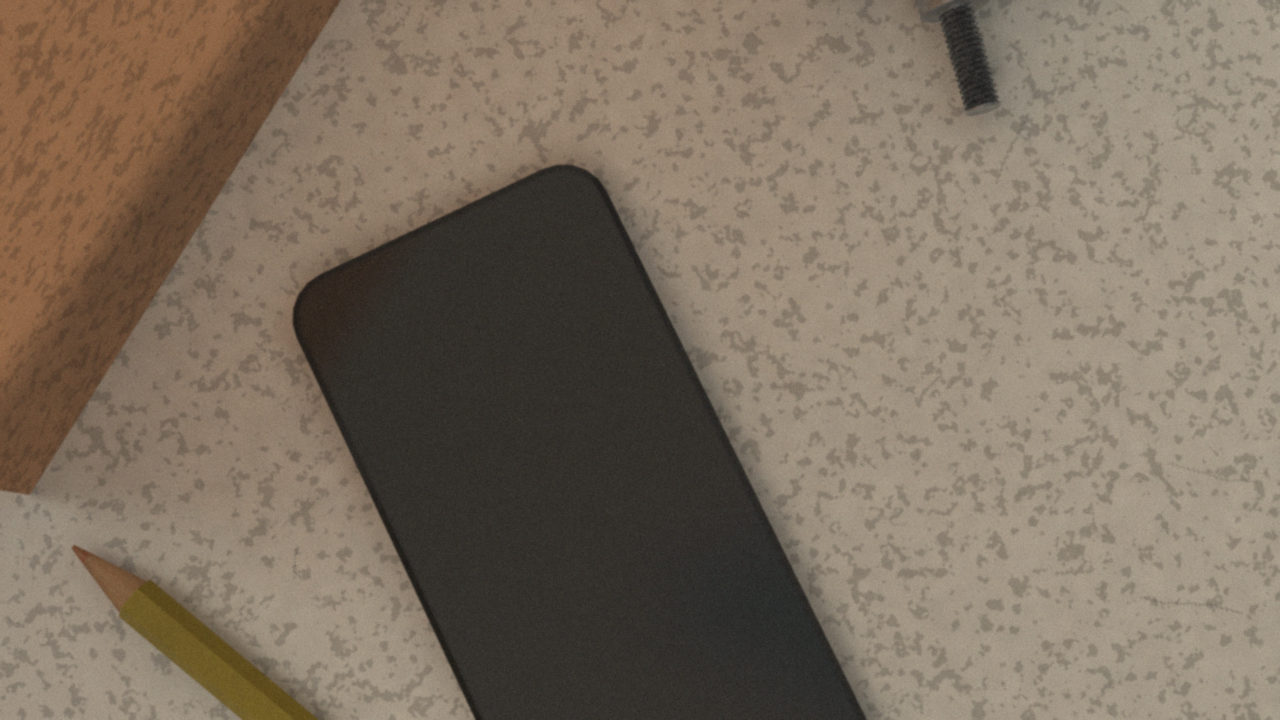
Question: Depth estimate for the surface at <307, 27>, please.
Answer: about 40.5 cm

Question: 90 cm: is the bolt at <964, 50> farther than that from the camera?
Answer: no

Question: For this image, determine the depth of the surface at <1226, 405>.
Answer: about 40.6 cm

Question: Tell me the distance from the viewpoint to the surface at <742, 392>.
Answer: about 40.6 cm

